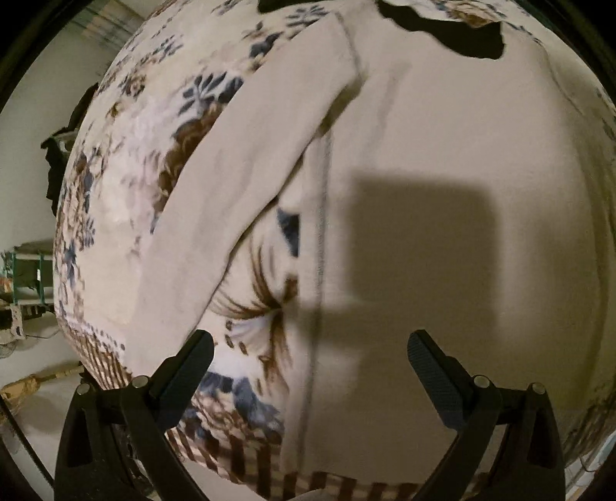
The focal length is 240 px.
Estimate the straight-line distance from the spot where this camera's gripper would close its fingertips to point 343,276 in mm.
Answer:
37

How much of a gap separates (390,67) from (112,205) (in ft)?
1.12

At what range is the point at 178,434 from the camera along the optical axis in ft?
0.65

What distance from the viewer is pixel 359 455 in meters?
0.14

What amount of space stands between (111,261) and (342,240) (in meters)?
0.28

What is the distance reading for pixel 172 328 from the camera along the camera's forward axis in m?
0.18

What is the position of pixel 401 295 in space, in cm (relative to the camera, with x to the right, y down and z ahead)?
(5.8, 2.2, 13.9)

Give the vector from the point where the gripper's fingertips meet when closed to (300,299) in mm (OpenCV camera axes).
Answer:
(-5, -8, 23)

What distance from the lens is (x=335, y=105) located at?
15.3cm

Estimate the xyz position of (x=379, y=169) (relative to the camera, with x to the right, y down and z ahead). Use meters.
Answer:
(0.047, -0.059, 0.144)

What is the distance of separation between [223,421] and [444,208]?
0.26m

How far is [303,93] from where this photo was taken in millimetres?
158

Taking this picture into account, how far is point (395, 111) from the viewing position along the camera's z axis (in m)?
0.14

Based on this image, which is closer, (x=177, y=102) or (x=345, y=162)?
(x=345, y=162)

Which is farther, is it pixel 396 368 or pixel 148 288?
pixel 148 288

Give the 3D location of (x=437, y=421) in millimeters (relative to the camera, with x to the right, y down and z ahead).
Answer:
(97, 122, 127)

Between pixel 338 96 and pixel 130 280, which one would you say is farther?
pixel 130 280

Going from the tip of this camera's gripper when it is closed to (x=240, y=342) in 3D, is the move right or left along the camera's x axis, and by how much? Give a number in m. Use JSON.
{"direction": "left", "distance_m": 0.051}

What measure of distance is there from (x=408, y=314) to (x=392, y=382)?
49 millimetres

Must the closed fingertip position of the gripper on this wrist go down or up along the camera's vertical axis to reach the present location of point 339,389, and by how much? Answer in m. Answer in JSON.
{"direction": "down", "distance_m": 0.057}

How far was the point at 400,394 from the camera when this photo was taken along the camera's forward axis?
13.6 cm

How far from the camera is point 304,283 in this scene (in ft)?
0.50

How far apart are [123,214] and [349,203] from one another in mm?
250

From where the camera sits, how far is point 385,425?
13.8 centimetres

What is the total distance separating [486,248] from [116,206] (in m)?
0.37
